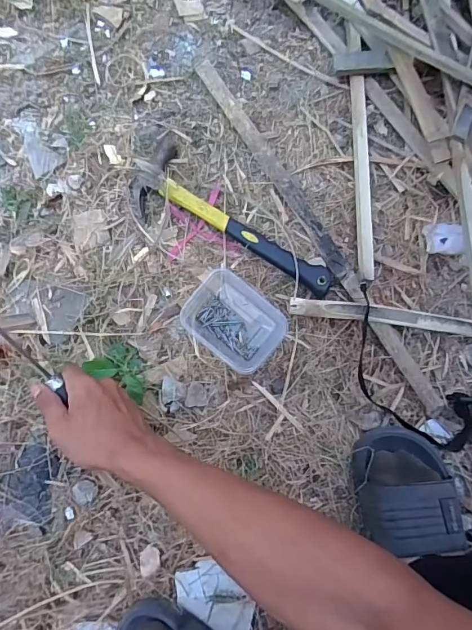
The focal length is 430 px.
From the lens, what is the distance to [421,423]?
1.731ft

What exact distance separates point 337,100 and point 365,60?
5.3 cm

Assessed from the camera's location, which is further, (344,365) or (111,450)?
(344,365)

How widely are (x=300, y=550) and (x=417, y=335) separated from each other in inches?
13.11

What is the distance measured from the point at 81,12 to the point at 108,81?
0.331 ft

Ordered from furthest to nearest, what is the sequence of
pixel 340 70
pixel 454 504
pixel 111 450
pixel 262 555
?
pixel 340 70, pixel 454 504, pixel 111 450, pixel 262 555

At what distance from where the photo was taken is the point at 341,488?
0.508 m

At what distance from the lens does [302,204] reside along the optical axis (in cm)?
51.9

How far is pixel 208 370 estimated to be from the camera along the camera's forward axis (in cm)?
50.8

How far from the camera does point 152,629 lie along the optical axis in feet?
1.531

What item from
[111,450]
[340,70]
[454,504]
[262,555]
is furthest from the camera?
[340,70]

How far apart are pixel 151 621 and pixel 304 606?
0.918 feet

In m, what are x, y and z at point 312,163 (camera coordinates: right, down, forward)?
(0.096, -0.190, 0.535)

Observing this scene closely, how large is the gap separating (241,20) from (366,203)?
303 mm

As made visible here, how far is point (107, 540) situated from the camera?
501mm

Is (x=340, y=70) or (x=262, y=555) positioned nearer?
(x=262, y=555)

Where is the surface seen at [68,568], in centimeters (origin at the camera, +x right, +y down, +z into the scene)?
(-19.6, 29.7, 49.8)

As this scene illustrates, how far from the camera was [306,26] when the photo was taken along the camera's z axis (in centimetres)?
55.6

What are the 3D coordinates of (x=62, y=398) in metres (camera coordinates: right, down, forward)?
(-0.168, 0.080, 0.411)

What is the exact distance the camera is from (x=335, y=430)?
51.5 cm

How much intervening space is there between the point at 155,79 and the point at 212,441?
1.509ft

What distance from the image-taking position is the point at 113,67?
0.547m
